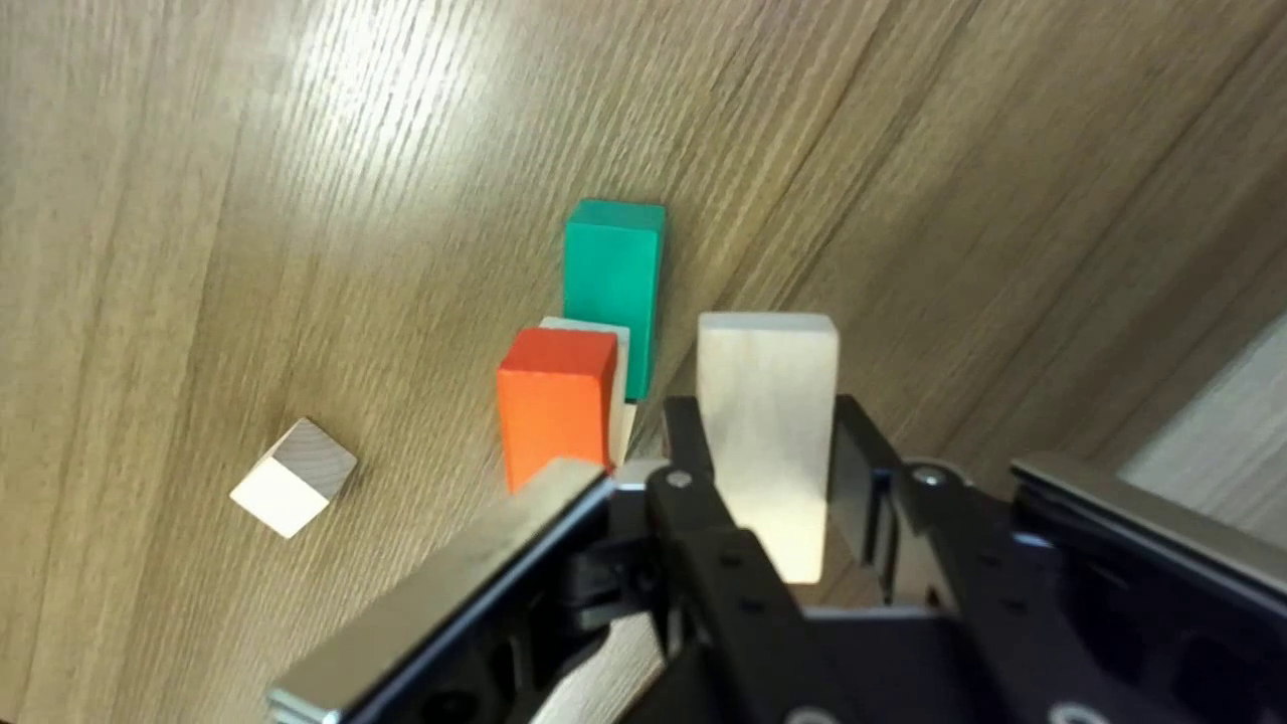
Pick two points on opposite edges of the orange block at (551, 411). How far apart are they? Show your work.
Physical size ≈ 3.1 cm
Edges: (498, 408), (609, 415)
Size in pixels = √((609 - 498)² + (415 - 408)²) = 111 px
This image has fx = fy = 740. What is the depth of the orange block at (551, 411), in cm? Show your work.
Depth = focal length · physical size / size in pixels = 740 · 3.1 / 111 = 20.7 cm
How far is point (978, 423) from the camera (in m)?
0.276
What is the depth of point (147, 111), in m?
0.254
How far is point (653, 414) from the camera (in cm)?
29.0
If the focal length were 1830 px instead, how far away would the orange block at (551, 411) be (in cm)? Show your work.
Depth = focal length · physical size / size in pixels = 1830 · 3.1 / 111 = 51.1 cm
